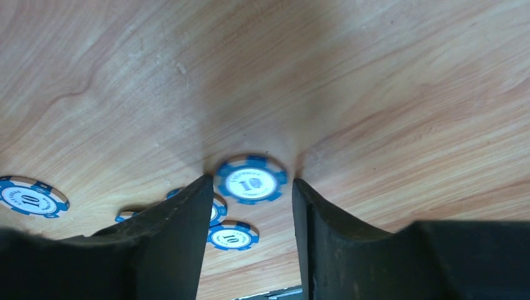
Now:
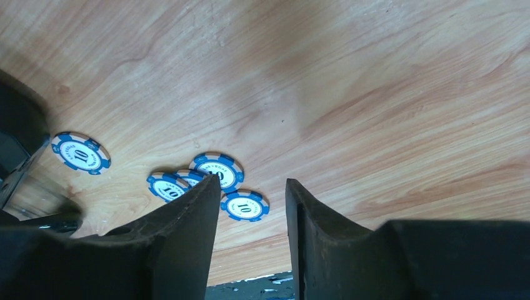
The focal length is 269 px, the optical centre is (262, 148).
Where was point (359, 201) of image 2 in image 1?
hidden
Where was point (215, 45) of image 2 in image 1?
[175, 72]
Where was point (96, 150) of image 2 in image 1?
[48, 194]
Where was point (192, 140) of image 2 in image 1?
[162, 177]
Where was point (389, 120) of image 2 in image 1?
[392, 144]
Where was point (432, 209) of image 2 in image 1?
hidden
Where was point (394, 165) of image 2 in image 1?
[396, 188]
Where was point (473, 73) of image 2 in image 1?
[493, 89]
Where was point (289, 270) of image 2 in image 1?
[285, 286]
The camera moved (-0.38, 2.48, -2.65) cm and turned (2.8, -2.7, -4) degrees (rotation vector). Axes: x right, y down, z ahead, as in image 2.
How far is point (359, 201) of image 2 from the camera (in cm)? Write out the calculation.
In image 1: hidden, so can't triangulate
Estimated depth: about 20.2 cm
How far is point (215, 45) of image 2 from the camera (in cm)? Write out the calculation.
In image 1: (175, 72)
Lens distortion: small
Corrected for the turn = (175, 72) rotated by (-2.8, 2.7, 4) degrees = (195, 82)
Parallax in y = 82 - 45 = 37 px
Pixels from centre = 82 - 148 = -66 px
Depth = (focal length * move down - pixels from centre * move ahead) / parallax = (269 * 2.48 - (-66) * (-2.65)) / 37 = (667.12 - 174.9) / 37 = 492.22 / 37 = 13.3 cm
